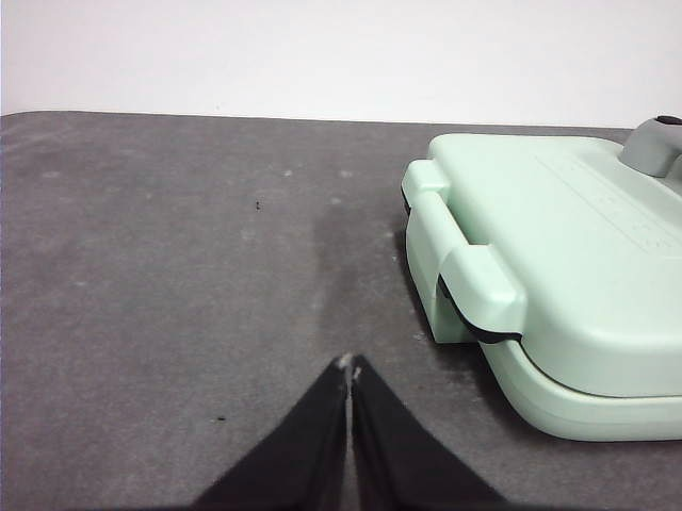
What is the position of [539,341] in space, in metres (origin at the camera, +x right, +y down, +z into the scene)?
(0.084, 0.037, 0.213)

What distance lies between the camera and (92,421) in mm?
246

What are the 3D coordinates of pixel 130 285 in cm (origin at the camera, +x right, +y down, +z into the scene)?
(-15.2, 2.1, 33.9)

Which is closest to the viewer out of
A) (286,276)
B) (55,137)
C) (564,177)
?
(564,177)

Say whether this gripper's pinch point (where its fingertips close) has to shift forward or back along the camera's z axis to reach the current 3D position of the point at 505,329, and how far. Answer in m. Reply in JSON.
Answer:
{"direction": "forward", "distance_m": 0.105}

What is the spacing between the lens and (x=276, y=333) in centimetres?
30.8

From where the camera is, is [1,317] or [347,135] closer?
[1,317]

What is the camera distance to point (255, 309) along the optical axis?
0.326 m

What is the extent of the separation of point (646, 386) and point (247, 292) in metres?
0.242

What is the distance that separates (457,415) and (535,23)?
0.602 metres

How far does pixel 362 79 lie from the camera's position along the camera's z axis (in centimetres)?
67.9

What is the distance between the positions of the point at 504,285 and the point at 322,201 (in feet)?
0.887

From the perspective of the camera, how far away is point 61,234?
0.390 m

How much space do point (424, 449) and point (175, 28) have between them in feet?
2.190

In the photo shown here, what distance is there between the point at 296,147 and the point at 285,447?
0.543m

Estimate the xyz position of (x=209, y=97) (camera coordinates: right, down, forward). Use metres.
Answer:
(-0.192, -0.218, 0.667)

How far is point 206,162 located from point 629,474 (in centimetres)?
47.0

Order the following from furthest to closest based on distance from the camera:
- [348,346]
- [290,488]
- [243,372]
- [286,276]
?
[286,276] > [348,346] > [243,372] > [290,488]

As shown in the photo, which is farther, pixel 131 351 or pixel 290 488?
pixel 131 351

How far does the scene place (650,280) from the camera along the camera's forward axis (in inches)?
8.86

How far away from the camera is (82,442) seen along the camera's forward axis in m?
0.236

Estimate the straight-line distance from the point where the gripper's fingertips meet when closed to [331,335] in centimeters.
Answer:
18.9

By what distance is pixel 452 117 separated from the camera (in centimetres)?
72.5

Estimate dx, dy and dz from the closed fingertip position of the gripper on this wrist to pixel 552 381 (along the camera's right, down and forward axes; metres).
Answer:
(0.087, 0.025, 0.088)

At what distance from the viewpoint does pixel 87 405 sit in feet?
0.833

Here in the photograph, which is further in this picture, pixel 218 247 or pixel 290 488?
pixel 218 247

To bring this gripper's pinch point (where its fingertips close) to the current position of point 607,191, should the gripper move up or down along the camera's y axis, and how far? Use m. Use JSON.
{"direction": "up", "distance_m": 0.071}
